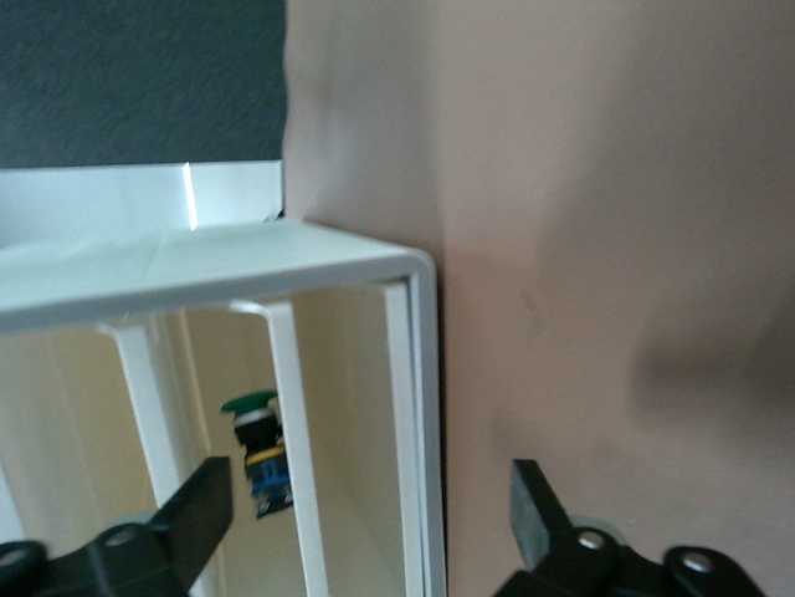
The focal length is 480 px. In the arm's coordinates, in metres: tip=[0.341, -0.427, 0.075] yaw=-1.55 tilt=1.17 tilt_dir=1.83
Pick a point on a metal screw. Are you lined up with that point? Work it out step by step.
Metal screw: at (693, 560)
Where the gripper would land, going straight down: (558, 429)
Error right in the image ≈ 0.085 m
Error up in the image ≈ 0.029 m, after correcting for the viewing angle (in raw pixels, the point is below the landing spot)
Image right, in the arm's axes = (cos(yaw), sin(yaw)) = (cos(-1.55), sin(-1.55)) = (0.021, -1.000)
Image up, in the arm's axes = (-sin(yaw), cos(yaw)) = (1.000, 0.021)
Move = error right × image right + error up × image up = 0.085 × (0.021, -1.000) + 0.029 × (1.000, 0.021) = (0.031, -0.084) m
Goal = tip + move = (0.341, -0.427) + (0.031, -0.084) = (0.372, -0.511) m
Distance to move = √(0.031² + (-0.084)²) = 0.090 m
Lined up (within 0.02 m)? 0.090 ≥ 0.02, so no
